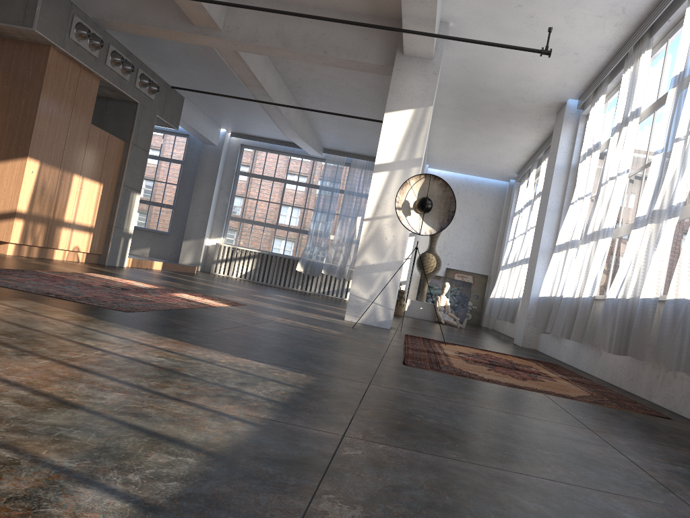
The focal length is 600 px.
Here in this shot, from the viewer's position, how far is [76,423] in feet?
4.95

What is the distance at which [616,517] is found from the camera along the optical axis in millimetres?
1598

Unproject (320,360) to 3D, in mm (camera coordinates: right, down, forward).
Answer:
(-293, 518, 3501)

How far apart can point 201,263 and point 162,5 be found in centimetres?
937

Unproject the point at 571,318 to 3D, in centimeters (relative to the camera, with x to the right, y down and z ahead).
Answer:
(229, 53, 680)

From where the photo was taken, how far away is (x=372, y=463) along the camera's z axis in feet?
5.44

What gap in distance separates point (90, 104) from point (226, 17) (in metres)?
2.41

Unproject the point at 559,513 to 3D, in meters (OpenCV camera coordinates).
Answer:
(0.49, 0.62, 1.54)

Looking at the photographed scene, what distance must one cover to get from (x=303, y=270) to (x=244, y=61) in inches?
292

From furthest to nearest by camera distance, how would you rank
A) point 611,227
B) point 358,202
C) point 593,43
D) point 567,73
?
point 358,202 > point 567,73 > point 593,43 > point 611,227

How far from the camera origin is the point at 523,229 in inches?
507

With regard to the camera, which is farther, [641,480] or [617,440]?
[617,440]

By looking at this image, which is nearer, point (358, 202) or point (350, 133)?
point (350, 133)

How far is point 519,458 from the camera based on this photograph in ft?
6.69

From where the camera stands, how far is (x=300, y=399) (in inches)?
91.0

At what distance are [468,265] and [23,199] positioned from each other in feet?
37.0

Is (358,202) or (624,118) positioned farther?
(358,202)

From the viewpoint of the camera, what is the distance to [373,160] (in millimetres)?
16313

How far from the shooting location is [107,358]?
238 centimetres

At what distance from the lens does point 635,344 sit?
482 cm

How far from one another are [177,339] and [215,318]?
4.89ft

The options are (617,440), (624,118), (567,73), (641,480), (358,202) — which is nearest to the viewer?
(641,480)

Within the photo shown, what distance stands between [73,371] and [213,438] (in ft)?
2.50
